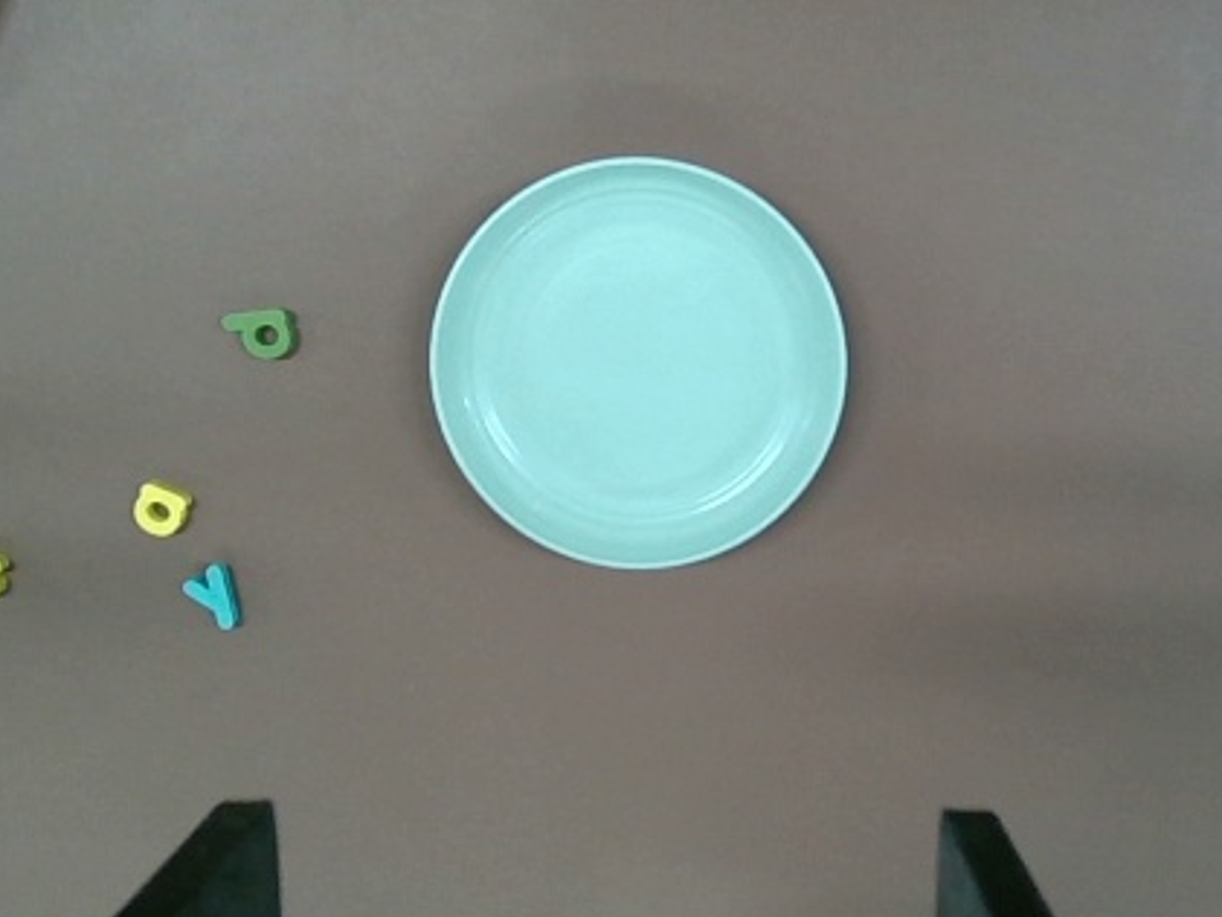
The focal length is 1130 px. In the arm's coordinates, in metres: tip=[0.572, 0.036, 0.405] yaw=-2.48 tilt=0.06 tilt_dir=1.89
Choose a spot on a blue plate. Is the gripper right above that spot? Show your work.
Blue plate: pixel (637, 349)
Going straight down, the gripper lands at: (677, 409)
Offset right in the picture ~ -0.019 m
Offset up in the picture ~ 0.030 m
Picture right, in the arm's axes = (cos(yaw), sin(yaw)) = (cos(-2.48), sin(-2.48)) = (-0.789, -0.614)
Picture up, in the arm's axes = (-sin(yaw), cos(yaw)) = (0.614, -0.789)
Move = offset right * picture right + offset up * picture up = -0.019 * (-0.789, -0.614) + 0.030 * (0.614, -0.789) = (0.033, -0.012) m
New position = tip + move = (0.572, 0.036) + (0.033, -0.012) = (0.605, 0.024) m
Length of the move = sqrt(0.033**2 + (-0.012)**2) = 0.035 m
Lined up (within 0.02 m)? 0.035 >= 0.02, so no
